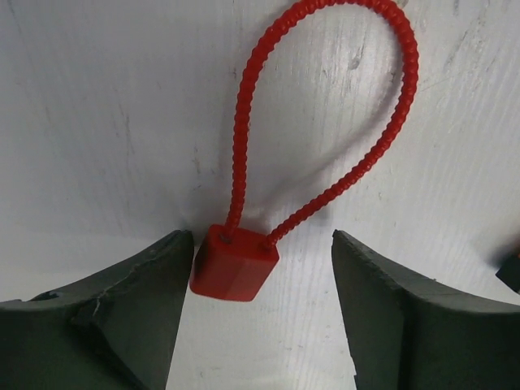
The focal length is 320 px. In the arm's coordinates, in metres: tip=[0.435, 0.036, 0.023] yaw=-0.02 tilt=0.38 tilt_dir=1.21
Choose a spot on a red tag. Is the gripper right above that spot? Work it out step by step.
Red tag: pixel (230, 271)
Going straight down, the gripper lands at: (260, 236)
Offset right in the image ≈ -0.015 m
Offset up in the image ≈ -0.009 m
Image right, in the arm's axes = (cos(yaw), sin(yaw)) = (cos(-0.02), sin(-0.02)) = (1.000, -0.020)
Image up, in the arm's axes = (-sin(yaw), cos(yaw)) = (0.020, 1.000)
Move = offset right × image right + offset up × image up = -0.015 × (1.000, -0.020) + (-0.009) × (0.020, 1.000) = (-0.015, -0.009) m
New position = tip + move = (0.435, 0.036) + (-0.015, -0.009) = (0.420, 0.027) m
Length of the move = √((-0.015)² + (-0.009)²) = 0.017 m
Lined up (within 0.02 m)? 0.017 < 0.02, so yes
